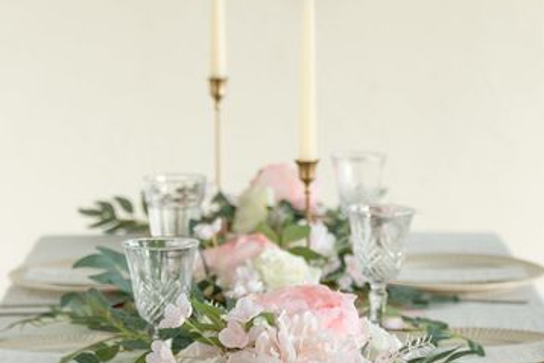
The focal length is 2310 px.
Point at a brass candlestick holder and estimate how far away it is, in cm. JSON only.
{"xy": [216, 122], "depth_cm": 398.1}
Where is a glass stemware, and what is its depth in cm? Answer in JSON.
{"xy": [379, 248], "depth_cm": 302.3}
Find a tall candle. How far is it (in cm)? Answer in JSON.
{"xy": [307, 84], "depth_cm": 329.1}
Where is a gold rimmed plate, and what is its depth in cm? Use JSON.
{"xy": [518, 354], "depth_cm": 304.9}
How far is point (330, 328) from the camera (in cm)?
252.3
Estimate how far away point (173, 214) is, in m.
3.30
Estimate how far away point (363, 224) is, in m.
3.02
